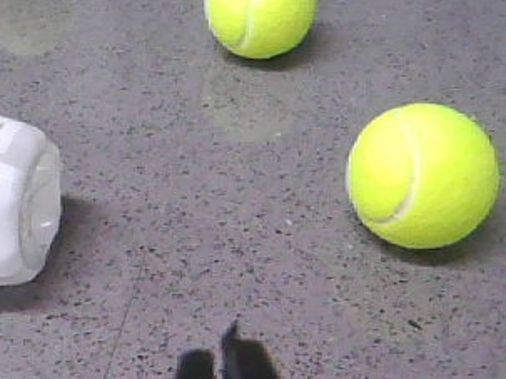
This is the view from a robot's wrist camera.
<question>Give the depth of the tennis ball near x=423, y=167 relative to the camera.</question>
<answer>about 0.352 m</answer>
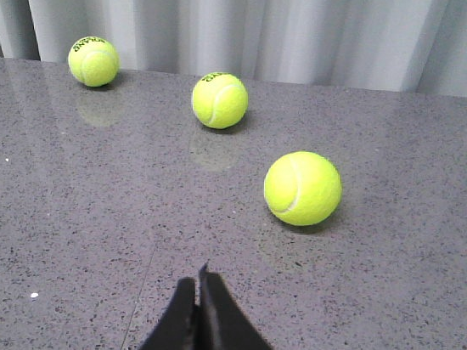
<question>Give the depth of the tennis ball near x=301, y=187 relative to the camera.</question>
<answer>about 0.352 m</answer>
